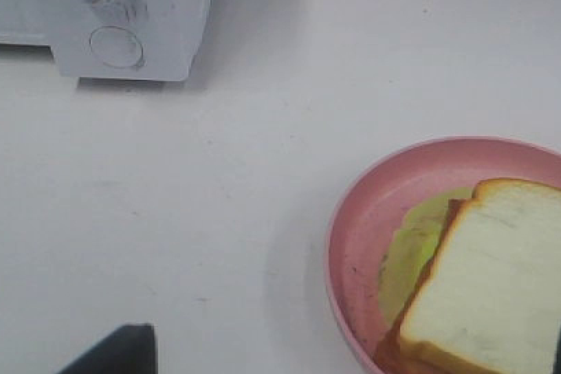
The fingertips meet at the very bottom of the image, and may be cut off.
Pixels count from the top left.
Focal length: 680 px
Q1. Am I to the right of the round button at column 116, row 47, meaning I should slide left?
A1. yes

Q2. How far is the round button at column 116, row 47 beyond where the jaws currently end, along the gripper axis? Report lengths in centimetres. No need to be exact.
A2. 39

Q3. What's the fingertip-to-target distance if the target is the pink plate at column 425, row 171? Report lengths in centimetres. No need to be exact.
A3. 35

